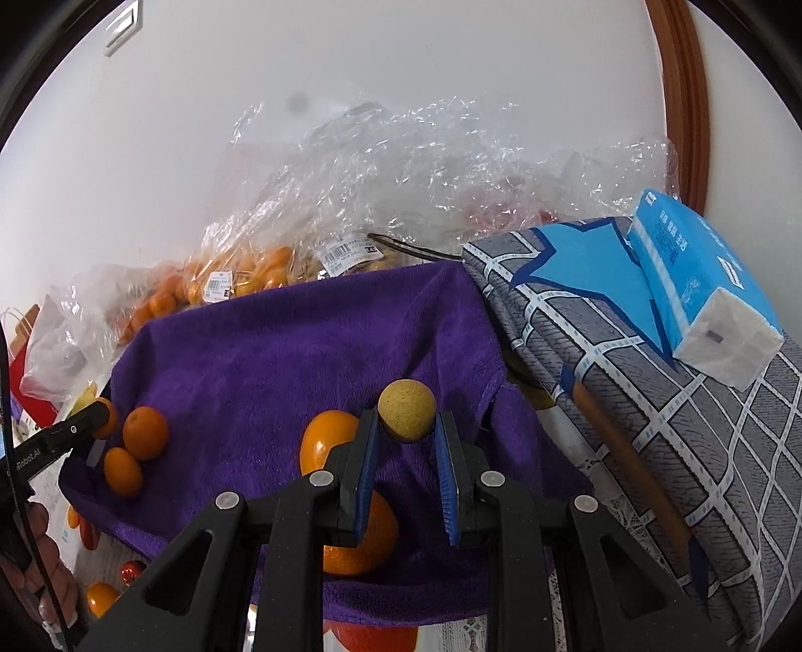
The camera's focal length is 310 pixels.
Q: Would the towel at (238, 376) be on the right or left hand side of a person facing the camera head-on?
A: right
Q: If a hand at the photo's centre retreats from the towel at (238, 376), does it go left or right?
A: right
